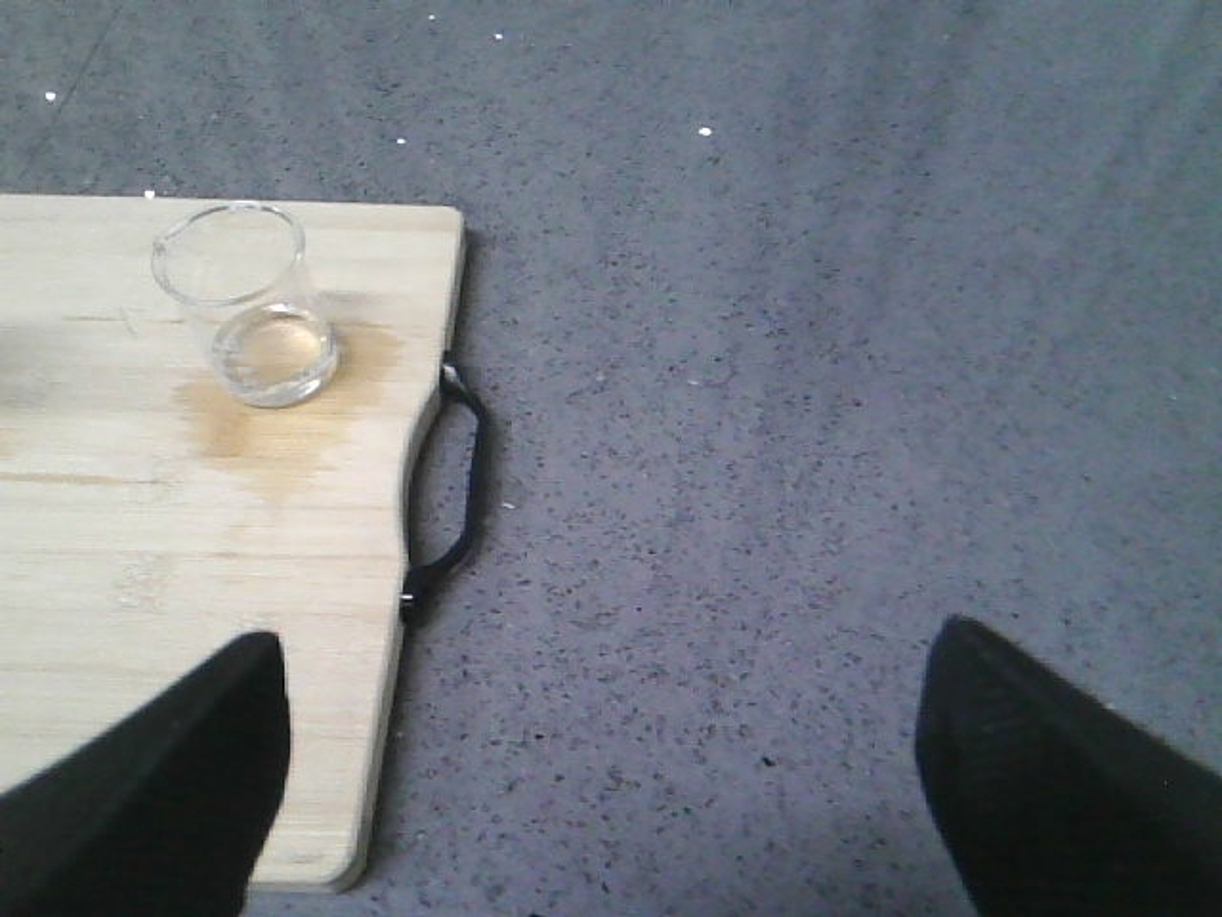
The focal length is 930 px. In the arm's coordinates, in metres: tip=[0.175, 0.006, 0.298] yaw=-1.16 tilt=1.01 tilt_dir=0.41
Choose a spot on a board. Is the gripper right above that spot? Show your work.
Board: pixel (180, 516)
Going straight down, the gripper lands: below the image
Error right in the image ≈ -0.151 m
Error up in the image ≈ 0.134 m
Image right, in the arm's axes = (cos(yaw), sin(yaw)) = (cos(-1.16), sin(-1.16)) = (0.399, -0.917)
Image up, in the arm's axes = (-sin(yaw), cos(yaw)) = (0.917, 0.399)
Move = error right × image right + error up × image up = -0.151 × (0.399, -0.917) + 0.134 × (0.917, 0.399) = (0.063, 0.192) m
Target = tip + move = (0.175, 0.006) + (0.063, 0.192) = (0.238, 0.198) m
Distance to move = √(0.063² + 0.192²) = 0.202 m
Lined up (within 0.02 m)? 0.202 ≥ 0.02, so no
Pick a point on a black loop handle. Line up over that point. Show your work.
Black loop handle: pixel (422, 577)
Going straight down, the gripper lands: below the image
Error right in the image ≈ -0.067 m
Error up in the image ≈ 0.111 m
Image right, in the arm's axes = (cos(yaw), sin(yaw)) = (cos(-1.16), sin(-1.16)) = (0.399, -0.917)
Image up, in the arm's axes = (-sin(yaw), cos(yaw)) = (0.917, 0.399)
Move = error right × image right + error up × image up = -0.067 × (0.399, -0.917) + 0.111 × (0.917, 0.399) = (0.075, 0.106) m
Target = tip + move = (0.175, 0.006) + (0.075, 0.106) = (0.250, 0.112) m
Distance to move = √(0.075² + 0.106²) = 0.130 m
Lined up to begin with (within 0.02 m)? 0.130 ≥ 0.02, so no
